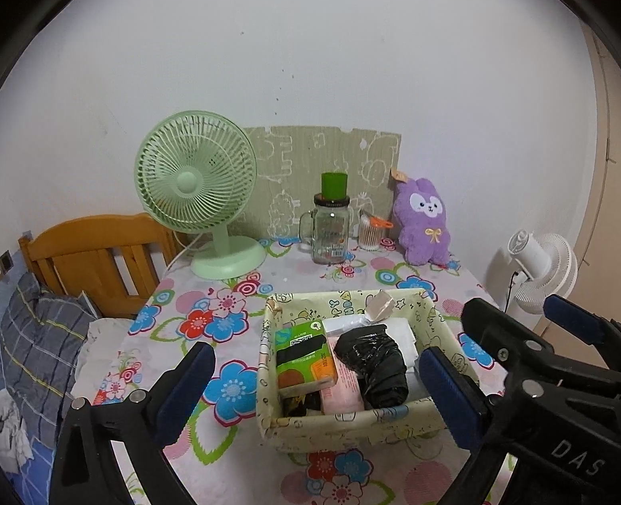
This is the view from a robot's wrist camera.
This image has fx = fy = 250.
From where this photo was taken, how far away is the pink packet at pixel <343, 391>? Tell me briefly.
Its depth is about 20.4 cm.

How much distance separates the camera from the green desk fan at pixel <197, 186>? Tell me briefly.
Roughly 33.9 cm.

Depth reading at pixel <381, 437>? Tell me briefly.
Its depth is about 17.6 cm.

In terms of distance from the camera, does the patterned board at pixel <313, 154> exceed the green cap at pixel <334, 186>? Write 1 for yes and 0 for no.
1

Of the two, pixel <295, 144> and pixel <418, 321>, which one is farther back? Tell me briefly.
My answer is pixel <295, 144>.

Tell me the distance from the viewpoint to pixel <508, 140>. Tell me briefly.
Maybe 51.7 cm.

camera to pixel <113, 218> distance pls
Tell me briefly.
That's 53.1 cm.

Report the depth value at pixel <202, 451>. Tell me briefly.
I'd estimate 18.1 cm.

